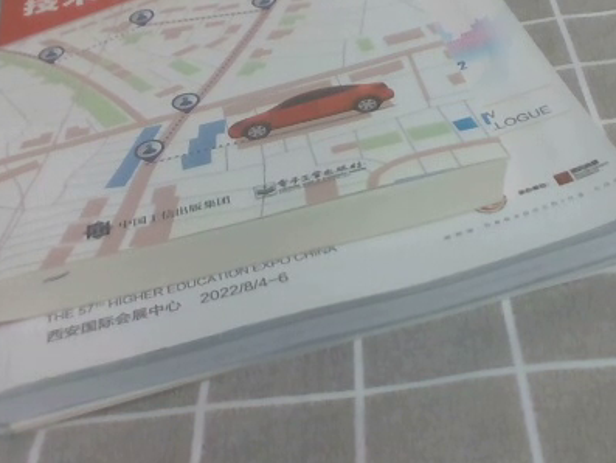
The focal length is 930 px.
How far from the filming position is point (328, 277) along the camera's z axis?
292 millimetres

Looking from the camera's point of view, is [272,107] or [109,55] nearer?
[272,107]

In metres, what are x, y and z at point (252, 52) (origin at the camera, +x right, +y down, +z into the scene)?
(-0.022, -0.072, 0.380)

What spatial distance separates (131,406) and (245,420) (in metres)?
0.037

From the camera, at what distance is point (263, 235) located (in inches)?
11.73

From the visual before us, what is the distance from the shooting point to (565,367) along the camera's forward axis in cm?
26.3

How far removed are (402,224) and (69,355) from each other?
0.110 metres

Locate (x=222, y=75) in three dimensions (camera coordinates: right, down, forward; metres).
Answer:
(-0.033, -0.061, 0.371)

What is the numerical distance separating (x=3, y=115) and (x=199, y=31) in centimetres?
8.6

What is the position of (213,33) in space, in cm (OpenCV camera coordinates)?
(-3.9, -8.3, 39.5)

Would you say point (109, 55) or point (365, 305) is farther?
point (109, 55)

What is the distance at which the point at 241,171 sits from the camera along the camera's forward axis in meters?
0.320

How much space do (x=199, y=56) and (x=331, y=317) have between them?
0.492ft

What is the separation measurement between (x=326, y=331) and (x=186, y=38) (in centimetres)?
16.8

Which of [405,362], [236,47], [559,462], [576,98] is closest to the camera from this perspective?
[559,462]

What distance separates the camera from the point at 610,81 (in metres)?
0.358

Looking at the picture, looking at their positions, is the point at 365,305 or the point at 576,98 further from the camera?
the point at 576,98

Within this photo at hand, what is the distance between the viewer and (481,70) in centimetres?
34.9

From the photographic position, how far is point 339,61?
1.187ft

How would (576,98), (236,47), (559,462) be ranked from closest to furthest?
(559,462) < (576,98) < (236,47)

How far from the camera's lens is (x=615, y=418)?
0.248 meters

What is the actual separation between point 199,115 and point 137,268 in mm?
79

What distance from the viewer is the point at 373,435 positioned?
0.849 feet
